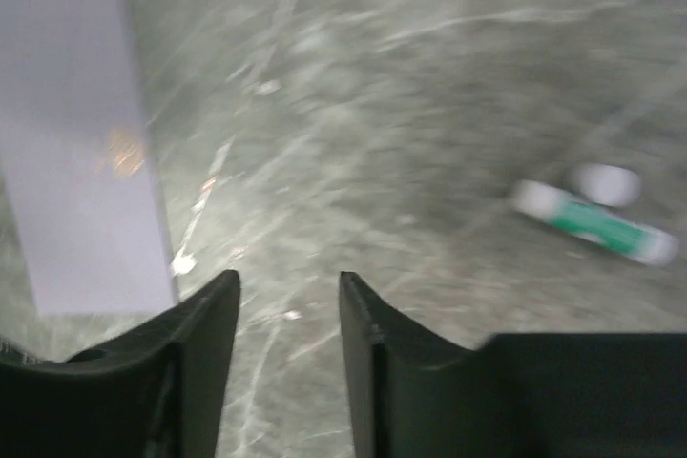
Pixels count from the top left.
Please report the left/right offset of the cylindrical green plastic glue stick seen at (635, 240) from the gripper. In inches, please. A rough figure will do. right: 7 inches
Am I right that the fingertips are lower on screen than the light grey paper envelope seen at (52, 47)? yes
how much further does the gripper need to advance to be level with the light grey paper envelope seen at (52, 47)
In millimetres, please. 169 millimetres
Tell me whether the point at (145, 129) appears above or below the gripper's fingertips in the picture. above
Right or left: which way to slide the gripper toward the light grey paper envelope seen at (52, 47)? left
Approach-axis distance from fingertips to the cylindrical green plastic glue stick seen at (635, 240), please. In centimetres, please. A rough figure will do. 5 centimetres
